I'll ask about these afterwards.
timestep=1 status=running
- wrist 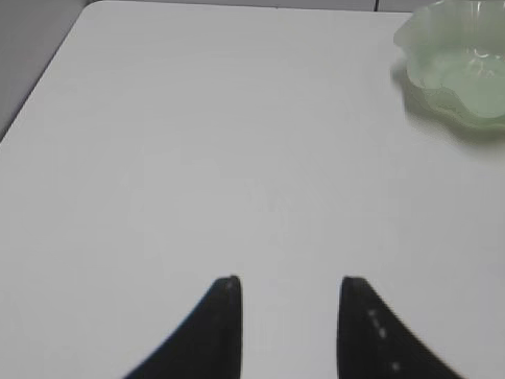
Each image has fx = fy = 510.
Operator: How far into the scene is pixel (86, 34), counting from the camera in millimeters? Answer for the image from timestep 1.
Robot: 651
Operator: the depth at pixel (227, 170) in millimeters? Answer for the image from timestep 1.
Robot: 488
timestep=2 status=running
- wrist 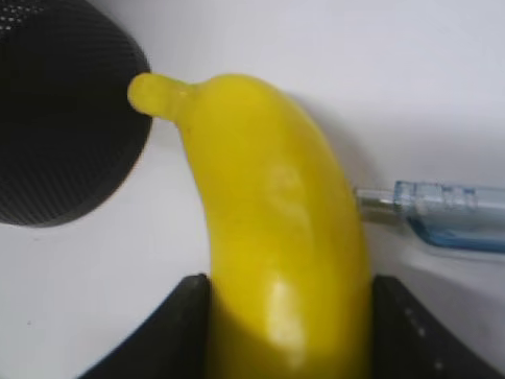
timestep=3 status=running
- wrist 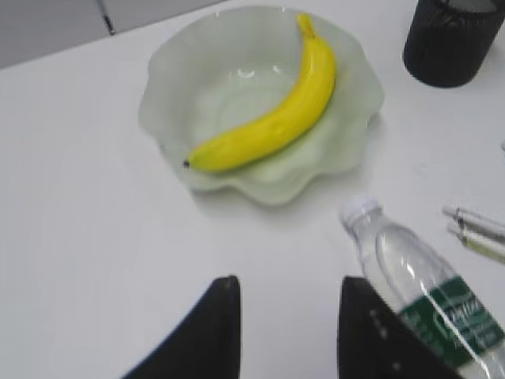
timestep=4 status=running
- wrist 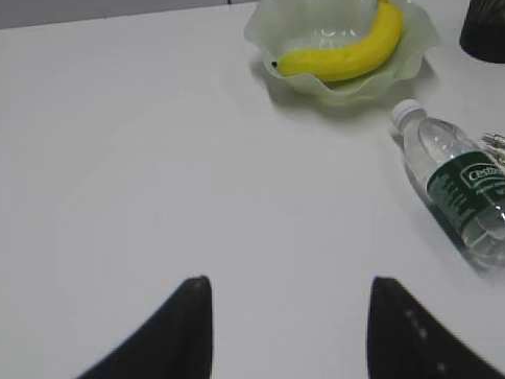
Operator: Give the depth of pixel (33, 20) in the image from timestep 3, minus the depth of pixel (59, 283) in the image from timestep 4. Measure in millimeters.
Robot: 91
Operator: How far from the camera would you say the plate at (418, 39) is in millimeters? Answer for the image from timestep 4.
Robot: 559
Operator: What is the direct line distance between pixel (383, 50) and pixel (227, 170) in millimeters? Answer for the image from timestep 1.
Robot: 272
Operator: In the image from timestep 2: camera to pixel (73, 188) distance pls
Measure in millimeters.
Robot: 154
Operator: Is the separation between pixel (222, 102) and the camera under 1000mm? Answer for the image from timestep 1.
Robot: Yes
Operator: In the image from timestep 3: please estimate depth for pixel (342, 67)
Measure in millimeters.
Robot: 466
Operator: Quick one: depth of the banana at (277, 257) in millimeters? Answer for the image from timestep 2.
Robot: 99
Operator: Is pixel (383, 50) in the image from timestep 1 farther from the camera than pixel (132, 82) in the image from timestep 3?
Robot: Yes
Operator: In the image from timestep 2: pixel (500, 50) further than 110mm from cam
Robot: Yes
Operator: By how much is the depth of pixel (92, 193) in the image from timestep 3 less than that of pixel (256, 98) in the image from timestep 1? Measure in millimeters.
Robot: 95
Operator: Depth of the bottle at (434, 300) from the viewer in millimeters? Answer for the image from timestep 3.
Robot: 354
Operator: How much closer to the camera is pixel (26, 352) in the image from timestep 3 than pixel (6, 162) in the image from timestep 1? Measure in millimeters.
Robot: 94
